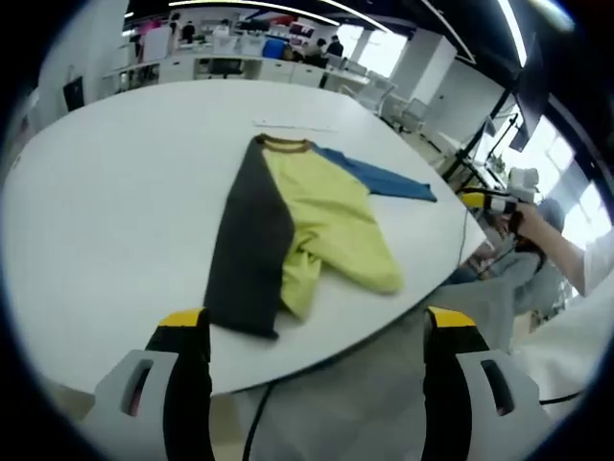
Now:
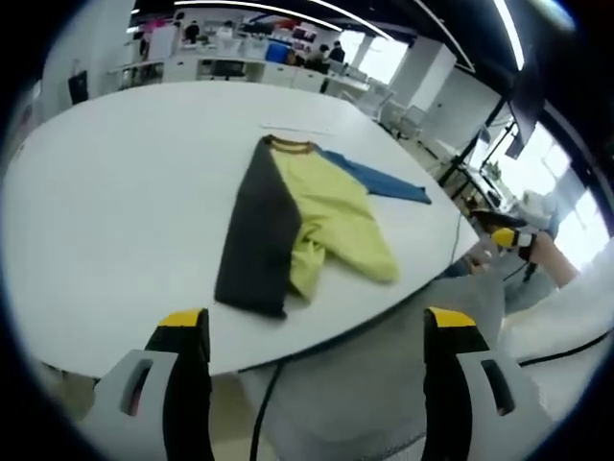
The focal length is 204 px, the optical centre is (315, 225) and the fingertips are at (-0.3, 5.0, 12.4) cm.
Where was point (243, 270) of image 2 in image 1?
[231, 286]
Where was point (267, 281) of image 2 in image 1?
[256, 299]
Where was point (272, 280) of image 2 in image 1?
[262, 298]
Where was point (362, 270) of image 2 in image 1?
[362, 282]
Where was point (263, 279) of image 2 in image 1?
[252, 295]
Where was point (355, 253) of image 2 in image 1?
[354, 262]
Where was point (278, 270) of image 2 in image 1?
[269, 286]
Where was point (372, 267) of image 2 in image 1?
[373, 278]
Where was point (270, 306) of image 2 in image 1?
[259, 328]
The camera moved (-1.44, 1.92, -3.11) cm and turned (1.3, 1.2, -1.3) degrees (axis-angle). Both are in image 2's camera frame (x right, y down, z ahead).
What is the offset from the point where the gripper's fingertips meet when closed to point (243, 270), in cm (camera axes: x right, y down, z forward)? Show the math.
In image 1: (231, 286)
Lens distortion: too large to triangulate
Depth by eye: about 25.4 cm
Right of the camera: about -9.6 cm
Down from the camera: about 6.0 cm
From the fingertips = (right, down, depth) - fingertips = (-9.6, 6.0, 25.4) - (-0.3, 5.0, 12.4) = (-9.3, 1.0, 13.0) cm
Would closing now pinch that exact spot? no
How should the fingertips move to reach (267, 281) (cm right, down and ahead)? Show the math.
In image 1: (256, 299)
Lens distortion: too large to triangulate
Depth by eye: about 24.6 cm
Right of the camera: about -6.1 cm
Down from the camera: about 7.2 cm
From the fingertips = (right, down, depth) - fingertips = (-6.1, 7.2, 24.6) - (-0.3, 5.0, 12.4) = (-5.8, 2.2, 12.2) cm
Would closing now pinch that exact spot? no
